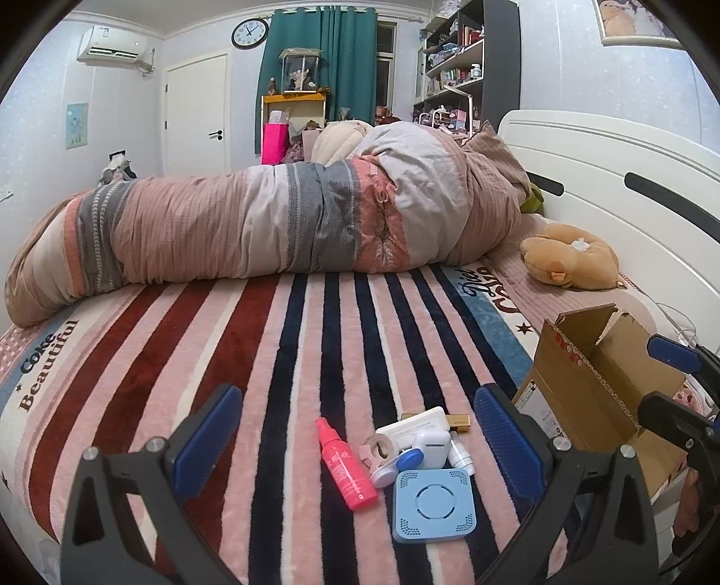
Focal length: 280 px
distance camera to pixel 253,88	2081 millimeters
range to pixel 411,169	522 millimeters
3D distance between pixel 528,155 and pixel 253,88	2718 millimeters
distance camera to pixel 572,368	190 millimeters
pixel 411,517 distance to camera	195 millimeters
pixel 252,187 camera range	514 millimeters
